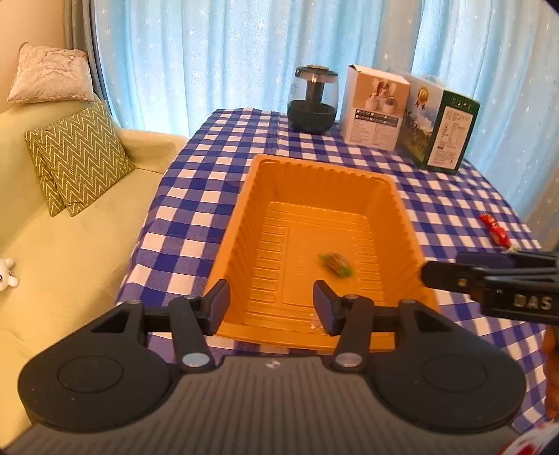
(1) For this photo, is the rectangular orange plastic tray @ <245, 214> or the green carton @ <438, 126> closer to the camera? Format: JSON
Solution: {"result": "rectangular orange plastic tray"}
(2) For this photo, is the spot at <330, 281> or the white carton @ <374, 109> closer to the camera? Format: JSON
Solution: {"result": "spot at <330, 281>"}
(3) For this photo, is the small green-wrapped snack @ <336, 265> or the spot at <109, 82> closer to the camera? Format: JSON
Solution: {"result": "small green-wrapped snack @ <336, 265>"}
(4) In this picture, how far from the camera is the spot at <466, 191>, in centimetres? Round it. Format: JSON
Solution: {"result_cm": 49}
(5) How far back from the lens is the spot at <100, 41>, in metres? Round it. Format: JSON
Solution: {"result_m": 0.80}
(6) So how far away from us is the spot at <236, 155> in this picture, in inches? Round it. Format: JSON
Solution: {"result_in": 20}
